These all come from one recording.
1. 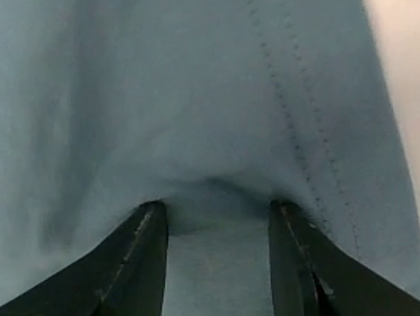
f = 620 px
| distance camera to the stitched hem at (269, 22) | 140 mm |
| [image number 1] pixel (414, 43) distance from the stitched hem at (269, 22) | 33 mm |
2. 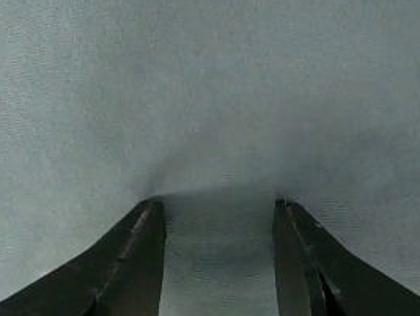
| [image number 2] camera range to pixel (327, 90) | 140 mm |
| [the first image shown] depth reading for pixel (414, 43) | 138 mm |
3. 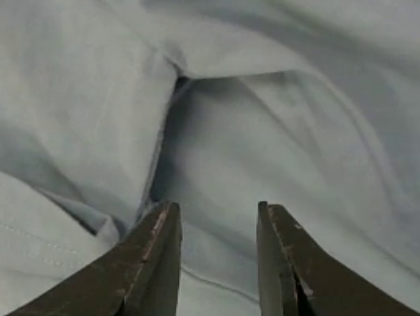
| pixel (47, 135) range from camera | 234 mm |
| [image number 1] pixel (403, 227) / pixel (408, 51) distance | 44 mm |
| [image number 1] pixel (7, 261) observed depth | 160 mm |
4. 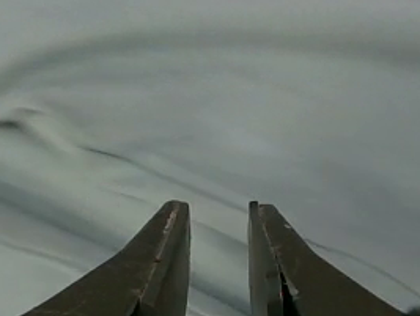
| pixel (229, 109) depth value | 199 mm |
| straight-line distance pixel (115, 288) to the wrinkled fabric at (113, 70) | 117 mm |
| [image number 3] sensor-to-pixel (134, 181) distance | 222 mm |
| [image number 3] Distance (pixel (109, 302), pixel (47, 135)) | 158 mm |
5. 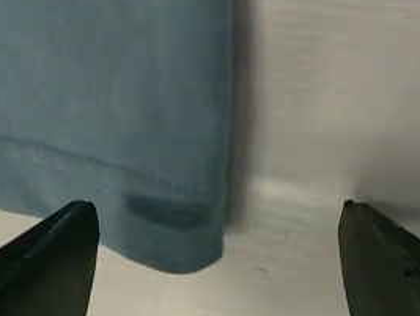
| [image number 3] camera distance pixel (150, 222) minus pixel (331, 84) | -83 mm |
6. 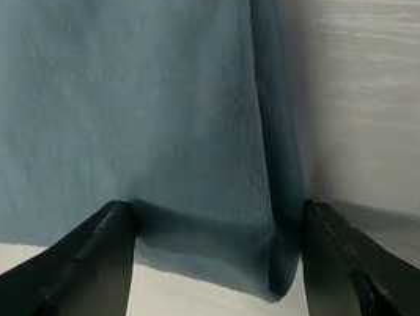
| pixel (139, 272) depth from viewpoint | 196 mm |
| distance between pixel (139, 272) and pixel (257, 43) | 92 mm |
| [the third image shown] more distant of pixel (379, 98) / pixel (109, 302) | Pixel (379, 98) |
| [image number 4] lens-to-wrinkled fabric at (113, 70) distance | 198 mm |
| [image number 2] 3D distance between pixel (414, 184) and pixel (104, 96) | 76 mm |
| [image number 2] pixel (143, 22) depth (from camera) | 138 mm |
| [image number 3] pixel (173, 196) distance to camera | 229 mm |
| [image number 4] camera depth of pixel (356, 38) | 195 mm |
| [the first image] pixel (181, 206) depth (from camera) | 157 mm |
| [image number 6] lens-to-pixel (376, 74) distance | 129 mm |
